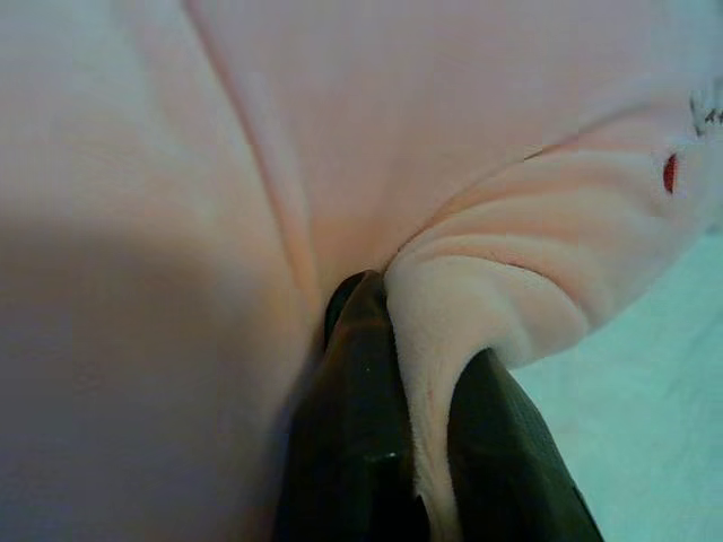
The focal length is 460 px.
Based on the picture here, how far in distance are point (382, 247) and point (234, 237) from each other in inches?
1.21

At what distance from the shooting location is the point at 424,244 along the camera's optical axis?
8.6cm

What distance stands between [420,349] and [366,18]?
60mm

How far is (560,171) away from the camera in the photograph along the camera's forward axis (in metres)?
0.099

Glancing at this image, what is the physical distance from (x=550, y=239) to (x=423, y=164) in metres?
0.031

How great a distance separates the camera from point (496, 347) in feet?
0.232

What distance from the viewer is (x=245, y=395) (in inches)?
2.81

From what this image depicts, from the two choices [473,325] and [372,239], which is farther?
[372,239]

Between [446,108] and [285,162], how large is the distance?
0.036m

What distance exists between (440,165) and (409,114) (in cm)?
1.2

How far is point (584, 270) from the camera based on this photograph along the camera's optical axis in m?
0.099

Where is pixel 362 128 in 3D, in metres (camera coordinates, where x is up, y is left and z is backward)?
(0.026, 0.000, -0.086)

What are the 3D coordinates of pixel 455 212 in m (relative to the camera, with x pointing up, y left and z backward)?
(0.011, -0.019, -0.095)

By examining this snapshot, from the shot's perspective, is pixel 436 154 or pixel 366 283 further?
pixel 436 154

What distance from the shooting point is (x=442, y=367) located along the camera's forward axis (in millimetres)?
62

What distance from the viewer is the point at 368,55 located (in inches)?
3.31

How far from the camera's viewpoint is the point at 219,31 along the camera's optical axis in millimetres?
71

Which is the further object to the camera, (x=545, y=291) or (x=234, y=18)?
(x=545, y=291)

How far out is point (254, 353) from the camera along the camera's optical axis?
0.073 m

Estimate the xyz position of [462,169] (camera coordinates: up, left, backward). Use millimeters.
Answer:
(20, -21, -96)
